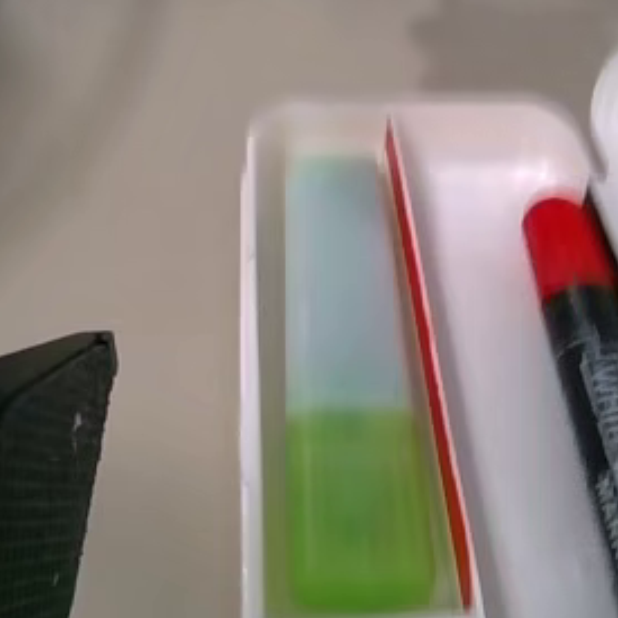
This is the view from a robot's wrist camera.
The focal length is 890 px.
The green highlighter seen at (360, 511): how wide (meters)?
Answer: 0.026m wide.
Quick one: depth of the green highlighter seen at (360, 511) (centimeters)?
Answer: I'd say 16.4cm.
